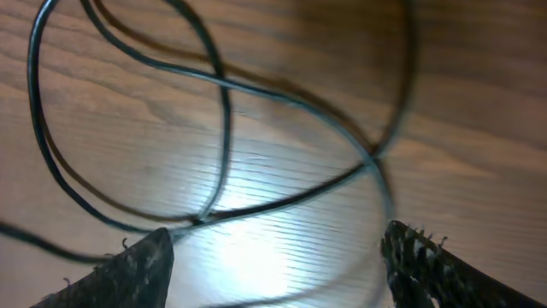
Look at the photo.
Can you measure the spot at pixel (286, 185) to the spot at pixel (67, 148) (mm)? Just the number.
148
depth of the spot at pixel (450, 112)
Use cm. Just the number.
15.3
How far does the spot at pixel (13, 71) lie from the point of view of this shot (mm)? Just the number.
176
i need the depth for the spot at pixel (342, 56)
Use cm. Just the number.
15.3
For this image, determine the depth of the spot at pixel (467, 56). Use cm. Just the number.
14.6
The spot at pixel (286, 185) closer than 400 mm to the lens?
yes
